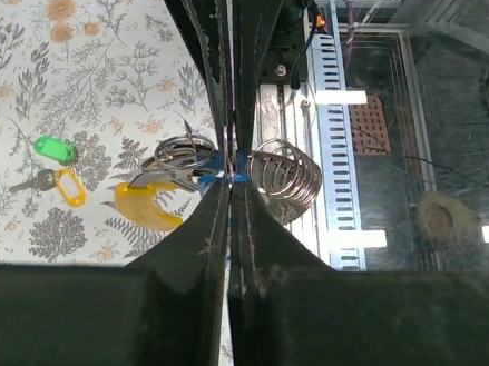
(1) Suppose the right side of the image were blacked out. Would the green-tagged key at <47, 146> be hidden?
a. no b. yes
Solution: a
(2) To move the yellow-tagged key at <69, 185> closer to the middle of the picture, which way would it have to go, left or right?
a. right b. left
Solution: a
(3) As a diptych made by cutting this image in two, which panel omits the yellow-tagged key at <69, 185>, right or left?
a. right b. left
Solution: a
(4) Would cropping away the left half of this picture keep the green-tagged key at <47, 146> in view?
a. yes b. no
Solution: b
